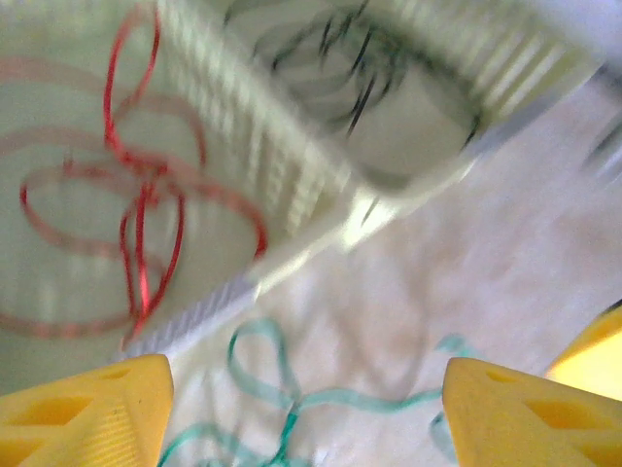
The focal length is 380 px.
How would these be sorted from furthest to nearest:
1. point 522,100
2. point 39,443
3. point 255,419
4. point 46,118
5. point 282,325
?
point 522,100, point 46,118, point 282,325, point 255,419, point 39,443

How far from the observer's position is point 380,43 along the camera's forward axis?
13.63 inches

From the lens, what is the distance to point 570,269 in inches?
10.95

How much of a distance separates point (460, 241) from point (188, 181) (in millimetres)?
198

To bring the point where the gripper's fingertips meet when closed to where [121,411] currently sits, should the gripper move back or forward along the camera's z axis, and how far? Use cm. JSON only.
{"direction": "back", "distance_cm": 2.3}

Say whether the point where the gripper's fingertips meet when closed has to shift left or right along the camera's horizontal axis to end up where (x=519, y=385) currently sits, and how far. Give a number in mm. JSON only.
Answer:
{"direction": "right", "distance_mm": 42}

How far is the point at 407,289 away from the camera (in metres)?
0.256

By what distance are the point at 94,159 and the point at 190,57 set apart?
0.314ft

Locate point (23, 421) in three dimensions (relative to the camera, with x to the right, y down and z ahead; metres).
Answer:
(-0.049, 0.032, 0.066)

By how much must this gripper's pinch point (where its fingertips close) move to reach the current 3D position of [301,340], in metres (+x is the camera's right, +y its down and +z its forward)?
(-0.003, 0.029, 0.140)

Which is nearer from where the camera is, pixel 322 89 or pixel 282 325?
pixel 282 325

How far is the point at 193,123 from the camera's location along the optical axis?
28.2cm

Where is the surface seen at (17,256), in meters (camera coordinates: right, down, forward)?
(-0.173, 0.012, 0.228)

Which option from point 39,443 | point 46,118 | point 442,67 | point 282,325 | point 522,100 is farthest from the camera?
point 442,67

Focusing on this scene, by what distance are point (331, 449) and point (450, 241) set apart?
159mm

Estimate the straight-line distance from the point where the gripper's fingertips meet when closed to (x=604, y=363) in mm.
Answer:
122

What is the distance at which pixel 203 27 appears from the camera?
8.45 inches

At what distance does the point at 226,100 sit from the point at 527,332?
245mm

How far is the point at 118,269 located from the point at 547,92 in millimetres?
285

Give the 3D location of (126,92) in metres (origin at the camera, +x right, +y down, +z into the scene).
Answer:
(-0.134, -0.109, 0.287)

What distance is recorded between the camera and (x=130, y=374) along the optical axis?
0.080 metres

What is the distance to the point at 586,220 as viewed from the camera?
0.299 meters

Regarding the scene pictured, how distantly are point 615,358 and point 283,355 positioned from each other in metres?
0.157

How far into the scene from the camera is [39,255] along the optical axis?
0.230 meters

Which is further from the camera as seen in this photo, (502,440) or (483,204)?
(483,204)

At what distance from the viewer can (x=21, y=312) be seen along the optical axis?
0.706ft
